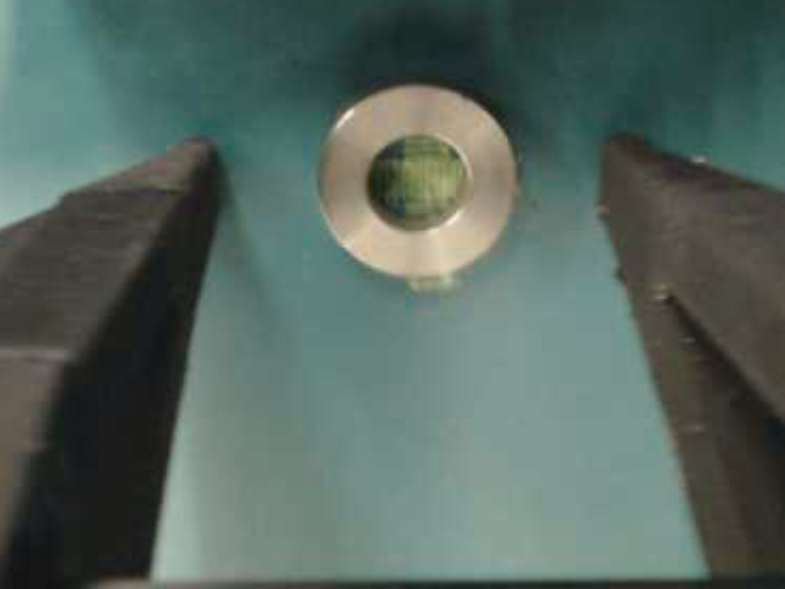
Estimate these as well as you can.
- The washer — how wide is it in reality? I need it in centimeters.
- 2.4 cm
